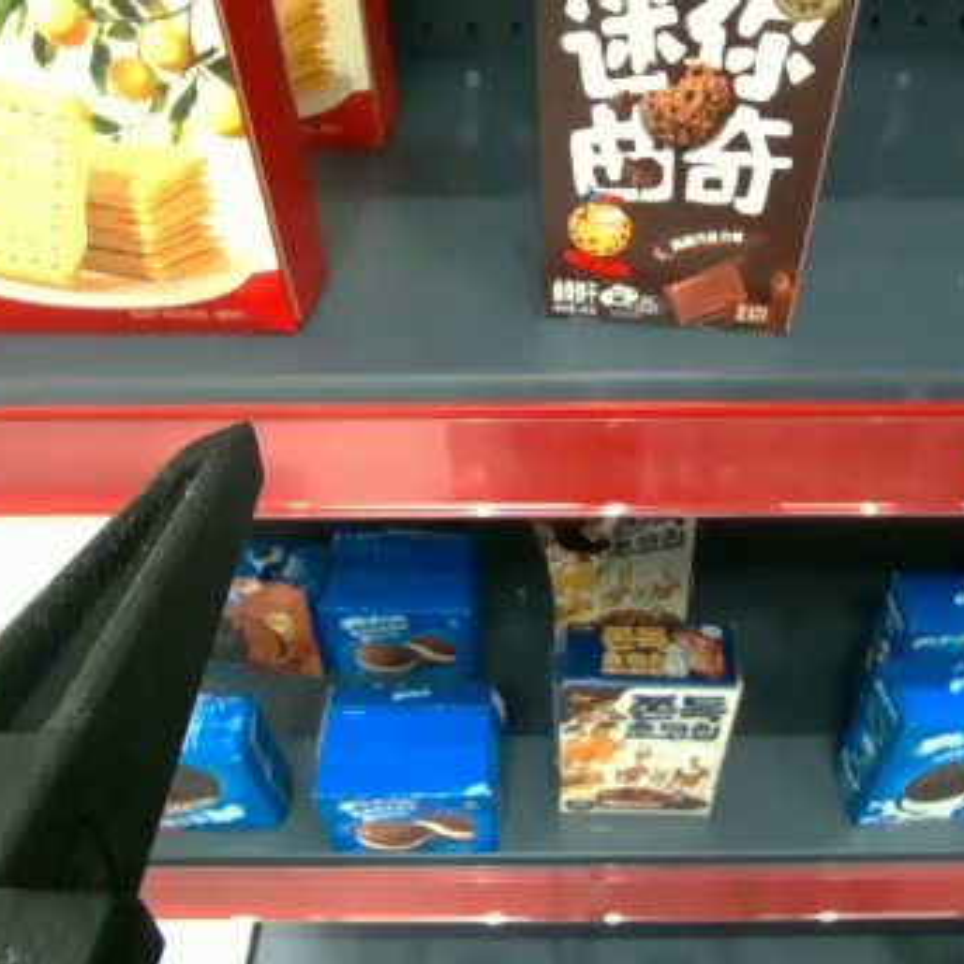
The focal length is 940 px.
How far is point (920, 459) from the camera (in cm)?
29.9
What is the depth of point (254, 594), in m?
0.644
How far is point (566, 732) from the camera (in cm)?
54.8
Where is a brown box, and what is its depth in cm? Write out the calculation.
Location: (687, 82)
Endpoints: (541, 167), (822, 167)
Size in pixels = 822 - 541 = 281 px
Real size ≈ 8.3 cm
Distance from the camera = focal length · real size / size in pixels = 940 · 8.3 / 281 = 27.8 cm
